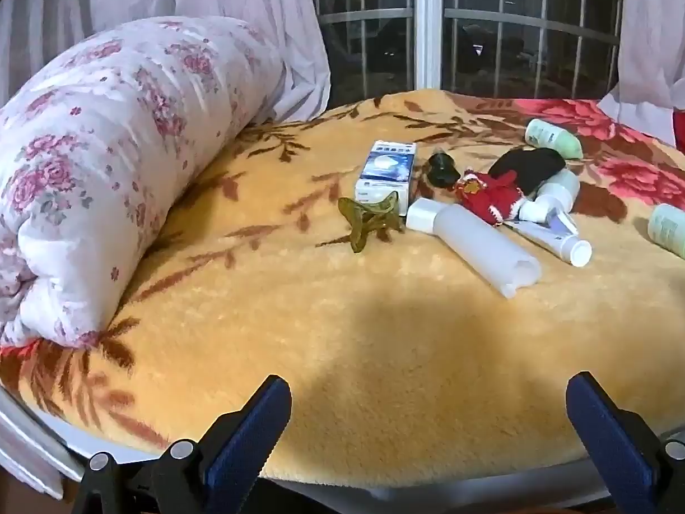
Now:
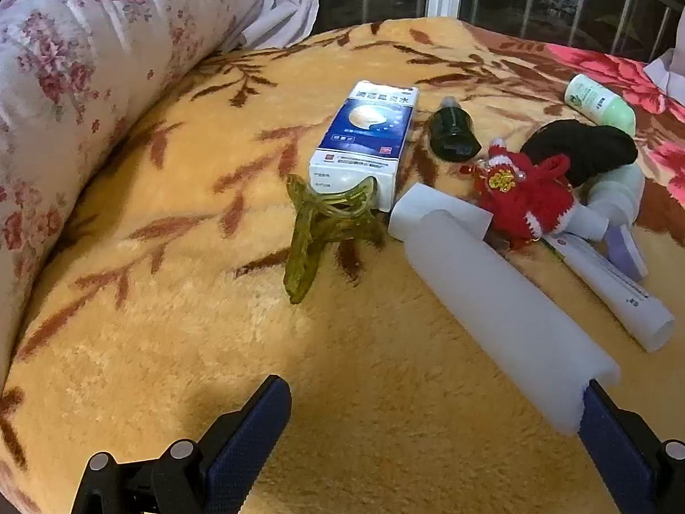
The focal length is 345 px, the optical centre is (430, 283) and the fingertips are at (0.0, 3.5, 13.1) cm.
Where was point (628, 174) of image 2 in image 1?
[565, 178]
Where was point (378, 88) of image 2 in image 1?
[389, 144]
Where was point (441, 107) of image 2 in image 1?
[433, 154]
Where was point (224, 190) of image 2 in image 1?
[291, 212]
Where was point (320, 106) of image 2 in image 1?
[349, 160]
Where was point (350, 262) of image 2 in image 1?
[385, 238]
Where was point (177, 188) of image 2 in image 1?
[254, 212]
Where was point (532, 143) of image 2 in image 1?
[493, 168]
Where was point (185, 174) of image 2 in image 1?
[258, 203]
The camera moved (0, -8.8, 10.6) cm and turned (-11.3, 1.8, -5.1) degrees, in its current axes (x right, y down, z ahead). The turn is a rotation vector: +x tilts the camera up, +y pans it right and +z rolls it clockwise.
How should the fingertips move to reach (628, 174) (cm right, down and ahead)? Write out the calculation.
In image 1: (565, 178)
Lens distortion: too large to triangulate
Depth ≈ 22.1 cm
Right of the camera ≈ 15.0 cm
Down from the camera ≈ -8.3 cm
From the fingertips = (right, down, depth) - fingertips = (15.0, -8.3, 22.1) - (0.0, 3.5, 13.1) = (15.0, -11.8, 9.0) cm
Between the fingers? no
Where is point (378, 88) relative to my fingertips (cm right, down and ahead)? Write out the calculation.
In image 1: (389, 144)
Lens distortion: too large to triangulate
Depth ≈ 23.5 cm
Right of the camera ≈ -4.1 cm
Down from the camera ≈ -15.1 cm
From the fingertips = (right, down, depth) - fingertips = (-4.1, -15.1, 23.5) - (0.0, 3.5, 13.1) = (-4.1, -18.6, 10.4) cm
Between the fingers? no
